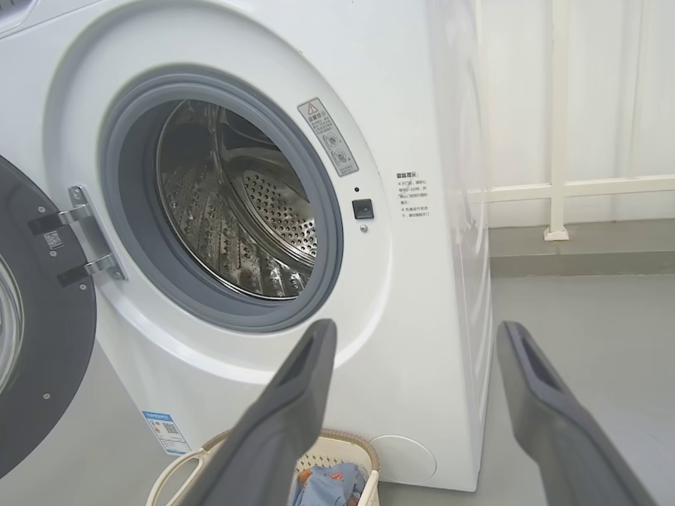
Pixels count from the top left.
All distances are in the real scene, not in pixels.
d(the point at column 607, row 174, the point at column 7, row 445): 56.0 in
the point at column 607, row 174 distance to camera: 44.5 in
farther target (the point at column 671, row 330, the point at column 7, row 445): the point at column 671, row 330
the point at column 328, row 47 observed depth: 15.4 in
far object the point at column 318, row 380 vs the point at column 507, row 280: the point at column 507, row 280
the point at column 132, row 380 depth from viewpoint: 28.5 in
